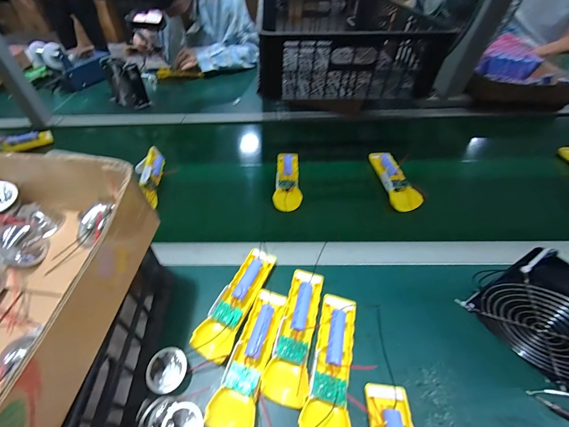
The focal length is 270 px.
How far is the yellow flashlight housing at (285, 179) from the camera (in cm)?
56.0
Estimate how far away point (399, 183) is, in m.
0.541
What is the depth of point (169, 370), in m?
0.307
